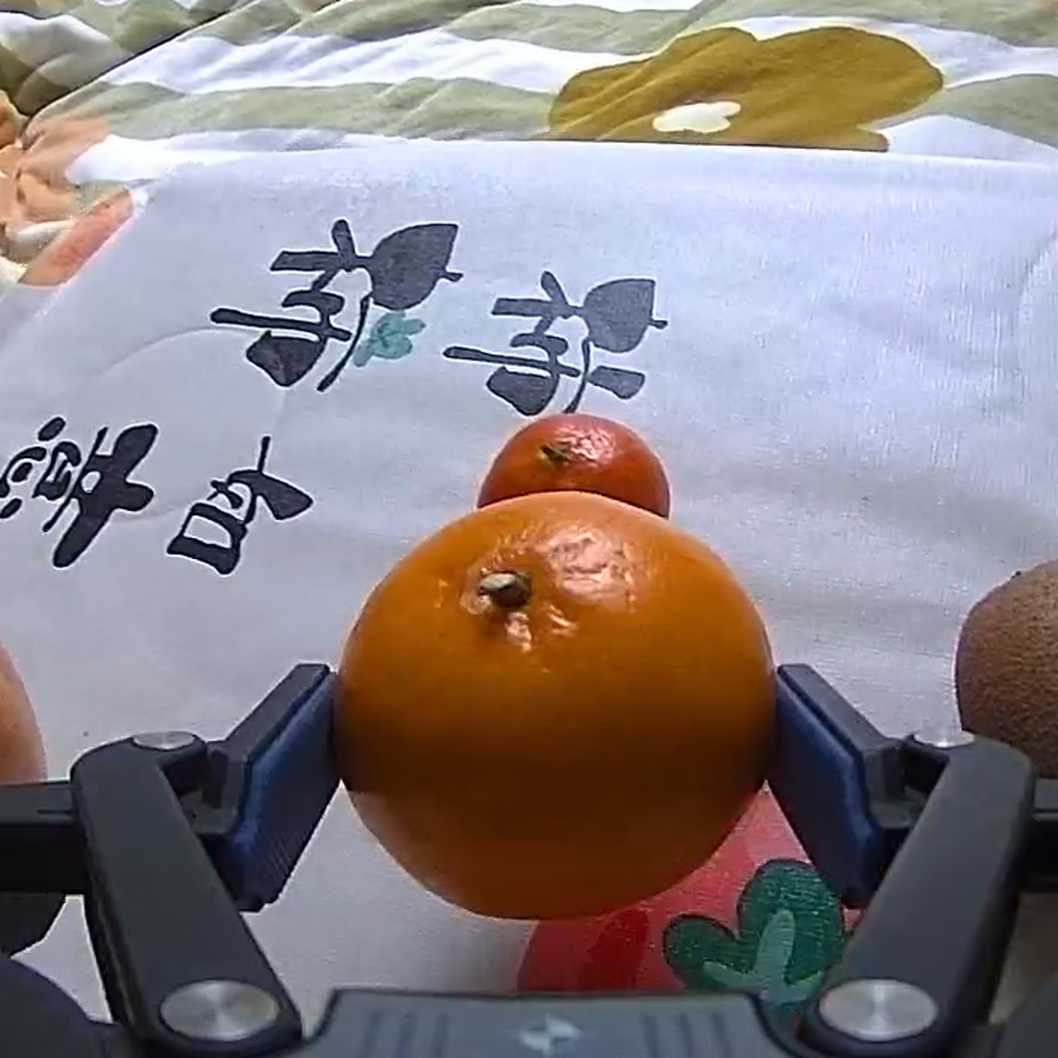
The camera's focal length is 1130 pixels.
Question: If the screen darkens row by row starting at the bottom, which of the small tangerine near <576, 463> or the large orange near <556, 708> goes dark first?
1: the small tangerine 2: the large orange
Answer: 2

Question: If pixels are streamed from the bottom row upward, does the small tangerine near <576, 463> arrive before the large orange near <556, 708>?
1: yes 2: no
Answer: 2

